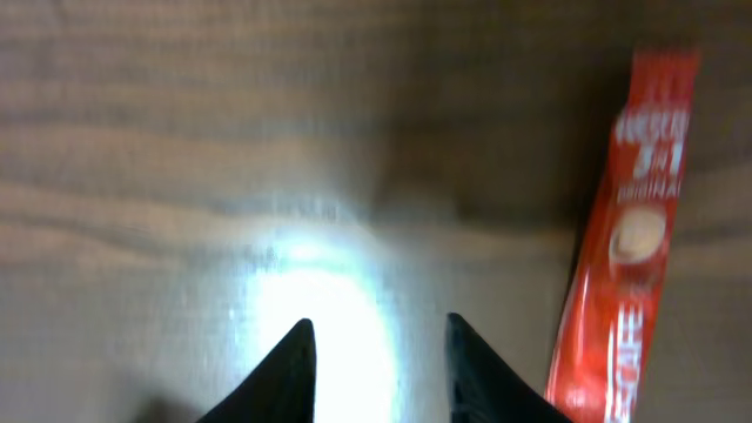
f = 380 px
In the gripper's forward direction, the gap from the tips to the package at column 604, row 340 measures 2.0 cm.
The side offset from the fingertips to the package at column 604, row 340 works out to 7.3 cm right.
